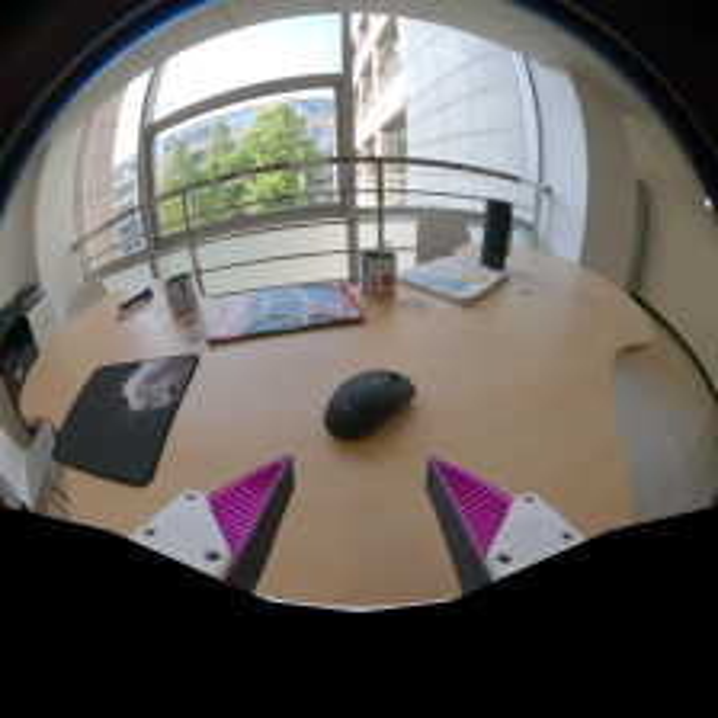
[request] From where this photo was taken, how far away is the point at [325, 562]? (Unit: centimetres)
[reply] The depth is 17.5 cm.
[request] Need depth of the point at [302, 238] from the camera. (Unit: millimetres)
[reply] That's 1738 mm.
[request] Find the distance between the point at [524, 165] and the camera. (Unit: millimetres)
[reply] Close to 1679 mm.
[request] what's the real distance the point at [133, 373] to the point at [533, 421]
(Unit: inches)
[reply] About 24.1 in.
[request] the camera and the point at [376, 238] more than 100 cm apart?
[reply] Yes.
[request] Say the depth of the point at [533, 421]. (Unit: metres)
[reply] About 0.281 m from the camera.
